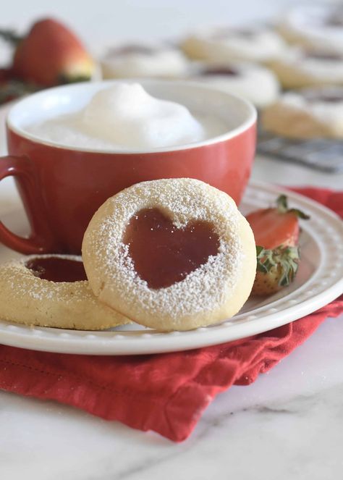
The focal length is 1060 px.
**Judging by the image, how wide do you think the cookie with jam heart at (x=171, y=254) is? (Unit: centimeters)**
6.1 centimeters

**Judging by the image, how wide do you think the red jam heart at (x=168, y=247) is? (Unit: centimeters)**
3.3 centimeters

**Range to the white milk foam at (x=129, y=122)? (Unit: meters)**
0.426 meters

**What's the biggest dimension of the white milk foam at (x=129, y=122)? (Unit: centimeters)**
8.0 centimeters

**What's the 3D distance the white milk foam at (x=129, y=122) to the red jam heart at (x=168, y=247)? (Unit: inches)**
2.8 inches

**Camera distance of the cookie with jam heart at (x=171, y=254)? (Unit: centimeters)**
37.5 centimeters

